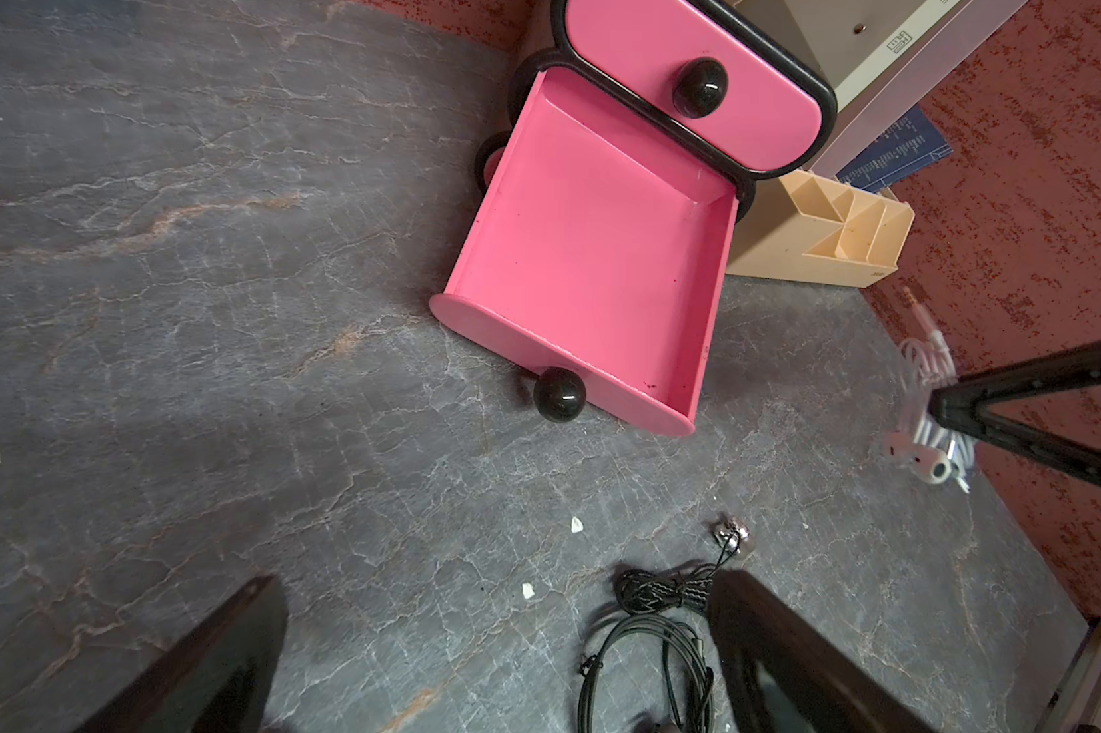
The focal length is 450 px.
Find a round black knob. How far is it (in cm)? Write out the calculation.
Location: (701, 82)
Endpoints: (677, 80), (724, 96)
Apparent span = sqrt((724 - 677)**2 + (96 - 80)**2) = 50 px
Real span ~ 2.9 cm
Depth = focal length * real span / apparent span = 450 * 2.9 / 50 = 26.1 cm
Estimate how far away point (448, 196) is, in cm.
35.6
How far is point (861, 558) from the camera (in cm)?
36.6
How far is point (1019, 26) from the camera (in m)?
0.544
